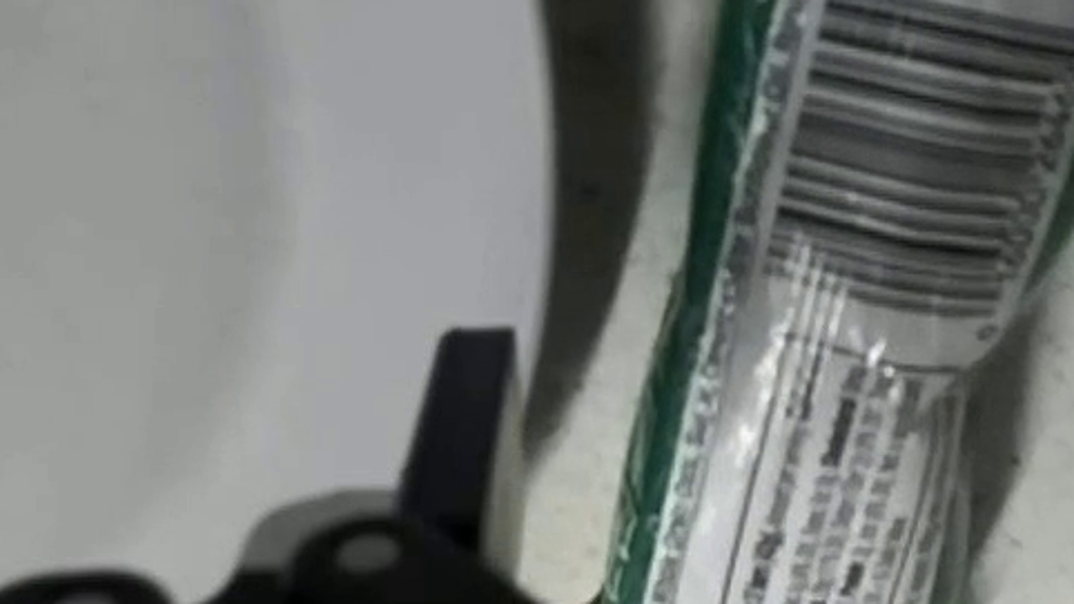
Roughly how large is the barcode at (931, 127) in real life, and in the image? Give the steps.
Actual size ≈ 3.1 cm
Edge pixels: (896, 306), (956, 7)
Size in pixels = sqrt((956 - 896)^2 + (306 - 7)^2) = 305 px
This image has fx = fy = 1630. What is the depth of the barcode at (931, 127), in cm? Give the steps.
Depth = focal length * actual size / size in pixels = 1630 * 3.1 / 305 = 16.6 cm
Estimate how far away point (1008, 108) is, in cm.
15.5
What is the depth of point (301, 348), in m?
0.20
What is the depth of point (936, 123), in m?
0.16
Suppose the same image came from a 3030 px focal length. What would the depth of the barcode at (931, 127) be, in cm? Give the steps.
Depth = focal length * actual size / size in pixels = 3030 * 3.1 / 305 = 30.8 cm
